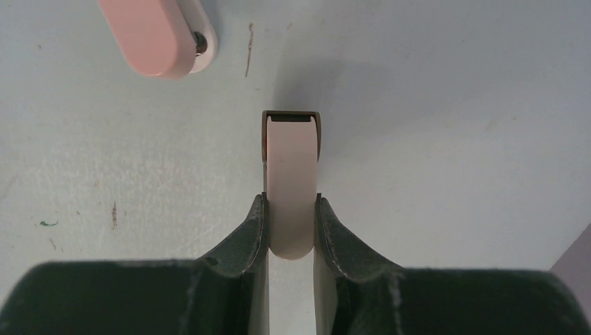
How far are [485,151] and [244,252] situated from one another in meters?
0.164

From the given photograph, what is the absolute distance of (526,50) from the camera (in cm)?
15.1

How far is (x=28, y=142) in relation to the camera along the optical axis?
17.1 centimetres

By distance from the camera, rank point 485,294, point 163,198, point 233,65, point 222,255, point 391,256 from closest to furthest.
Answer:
point 485,294 < point 222,255 < point 233,65 < point 163,198 < point 391,256

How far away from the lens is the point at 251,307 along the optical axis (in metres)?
0.067

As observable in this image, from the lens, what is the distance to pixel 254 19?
143mm

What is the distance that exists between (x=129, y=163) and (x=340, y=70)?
134 mm

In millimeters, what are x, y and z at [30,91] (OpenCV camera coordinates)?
(-142, -41, 158)

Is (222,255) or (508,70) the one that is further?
(508,70)

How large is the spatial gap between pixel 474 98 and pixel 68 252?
284mm

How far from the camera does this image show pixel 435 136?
0.570 feet

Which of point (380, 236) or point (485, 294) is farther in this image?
point (380, 236)

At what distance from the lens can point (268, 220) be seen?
0.112 m

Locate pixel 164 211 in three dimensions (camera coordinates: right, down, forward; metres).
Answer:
(-0.087, 0.028, 0.196)

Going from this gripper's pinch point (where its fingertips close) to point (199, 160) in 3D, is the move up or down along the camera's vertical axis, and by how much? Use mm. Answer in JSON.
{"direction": "up", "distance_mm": 21}

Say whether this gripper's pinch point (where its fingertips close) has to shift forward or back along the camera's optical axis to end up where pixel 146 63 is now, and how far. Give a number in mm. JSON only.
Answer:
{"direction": "back", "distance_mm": 40}

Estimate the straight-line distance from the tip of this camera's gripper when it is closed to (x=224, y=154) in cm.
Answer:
5.6

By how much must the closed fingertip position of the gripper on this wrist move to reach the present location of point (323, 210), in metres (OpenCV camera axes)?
(0.011, 0.000, -0.030)

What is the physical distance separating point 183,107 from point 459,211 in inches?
7.31

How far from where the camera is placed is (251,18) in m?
0.143

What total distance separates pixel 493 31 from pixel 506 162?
7.9 centimetres

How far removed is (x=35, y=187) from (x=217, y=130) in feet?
0.407

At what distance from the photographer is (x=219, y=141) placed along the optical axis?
17.3 cm

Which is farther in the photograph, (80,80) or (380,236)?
(380,236)

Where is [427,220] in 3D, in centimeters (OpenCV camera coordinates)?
(8.8, 3.6, 20.4)

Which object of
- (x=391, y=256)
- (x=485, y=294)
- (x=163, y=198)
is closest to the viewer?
(x=485, y=294)

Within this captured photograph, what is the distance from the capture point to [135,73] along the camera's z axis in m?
0.154
